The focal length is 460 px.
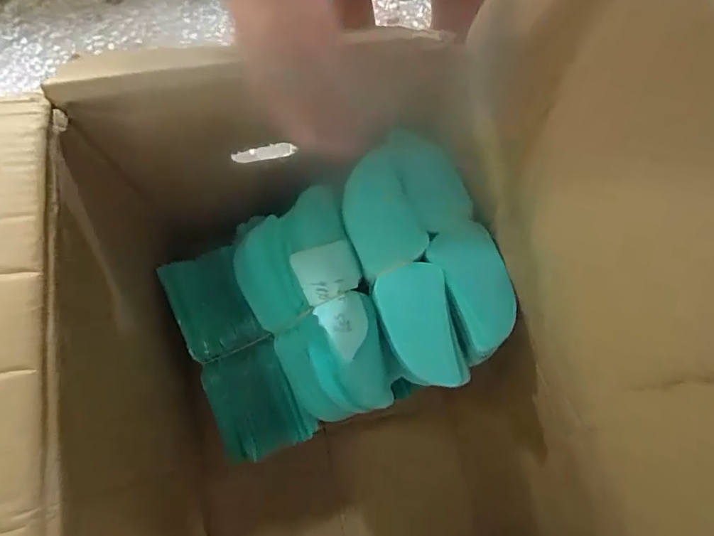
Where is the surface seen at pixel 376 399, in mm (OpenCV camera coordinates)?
(18, 117, 412)

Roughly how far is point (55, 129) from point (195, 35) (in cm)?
52.1

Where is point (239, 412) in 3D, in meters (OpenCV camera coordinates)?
(-0.121, 0.149, 0.477)

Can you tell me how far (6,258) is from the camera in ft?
0.935

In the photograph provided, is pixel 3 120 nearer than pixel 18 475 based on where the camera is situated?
No

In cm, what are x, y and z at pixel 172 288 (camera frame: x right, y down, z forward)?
(-19.5, 2.2, 49.0)

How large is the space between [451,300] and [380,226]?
0.317ft

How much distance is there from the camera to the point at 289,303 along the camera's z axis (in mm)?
462

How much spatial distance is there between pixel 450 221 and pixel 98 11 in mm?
735

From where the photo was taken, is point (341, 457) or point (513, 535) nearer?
point (513, 535)

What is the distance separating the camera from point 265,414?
480 mm

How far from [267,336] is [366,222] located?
161 millimetres

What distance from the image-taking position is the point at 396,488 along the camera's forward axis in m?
0.536

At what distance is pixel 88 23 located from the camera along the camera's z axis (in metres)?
0.775

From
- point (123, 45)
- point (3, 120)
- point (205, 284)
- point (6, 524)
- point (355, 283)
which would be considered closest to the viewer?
point (6, 524)

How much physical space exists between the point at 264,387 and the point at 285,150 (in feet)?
0.818

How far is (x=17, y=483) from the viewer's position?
0.808 feet

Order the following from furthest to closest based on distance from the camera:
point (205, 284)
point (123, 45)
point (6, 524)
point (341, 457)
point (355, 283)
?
point (123, 45) > point (341, 457) > point (205, 284) > point (355, 283) > point (6, 524)

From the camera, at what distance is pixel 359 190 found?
1.514 ft

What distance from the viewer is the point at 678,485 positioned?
23.6cm

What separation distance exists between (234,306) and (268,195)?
0.132 m

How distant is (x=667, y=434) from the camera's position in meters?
0.238

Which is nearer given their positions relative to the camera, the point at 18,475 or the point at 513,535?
the point at 18,475
